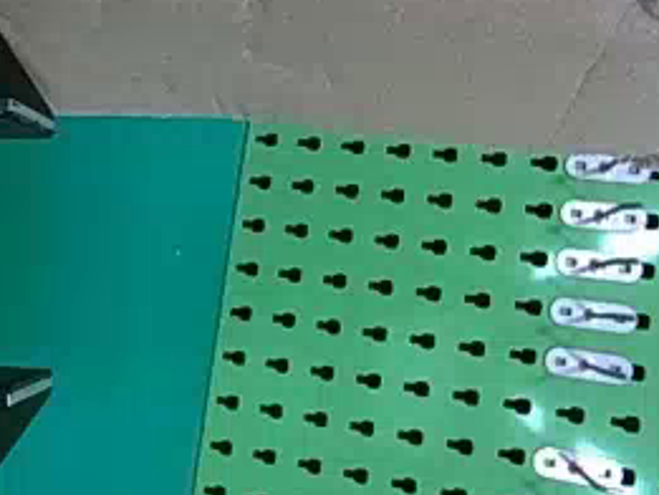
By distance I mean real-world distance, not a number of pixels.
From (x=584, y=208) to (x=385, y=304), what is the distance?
0.243 metres

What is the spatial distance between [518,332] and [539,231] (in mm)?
115

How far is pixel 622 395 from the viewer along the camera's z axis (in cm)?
59.6

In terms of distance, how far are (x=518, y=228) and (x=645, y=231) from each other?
12.9cm

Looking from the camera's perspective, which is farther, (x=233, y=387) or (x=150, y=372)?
(x=233, y=387)

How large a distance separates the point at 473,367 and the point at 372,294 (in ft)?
0.450

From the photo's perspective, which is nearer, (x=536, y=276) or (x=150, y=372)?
(x=150, y=372)

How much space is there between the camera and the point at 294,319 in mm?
661

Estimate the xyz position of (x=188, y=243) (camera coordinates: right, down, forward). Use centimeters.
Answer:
(-14.7, -0.4, 55.5)

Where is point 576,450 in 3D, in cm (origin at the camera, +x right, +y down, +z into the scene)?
(26.1, 21.6, 59.6)

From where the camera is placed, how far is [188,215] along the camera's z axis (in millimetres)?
550

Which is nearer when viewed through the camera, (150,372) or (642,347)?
(150,372)

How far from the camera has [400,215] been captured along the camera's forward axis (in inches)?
25.51

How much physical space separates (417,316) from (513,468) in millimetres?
190

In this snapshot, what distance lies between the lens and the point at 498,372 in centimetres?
61.4

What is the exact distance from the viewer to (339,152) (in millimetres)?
667

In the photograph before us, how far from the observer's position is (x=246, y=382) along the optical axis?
64.9 cm

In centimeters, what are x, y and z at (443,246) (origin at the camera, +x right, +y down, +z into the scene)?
(13.0, -0.1, 64.8)

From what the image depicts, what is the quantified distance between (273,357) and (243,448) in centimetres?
11.4

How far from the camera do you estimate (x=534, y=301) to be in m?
0.620

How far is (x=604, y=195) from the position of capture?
62.3cm
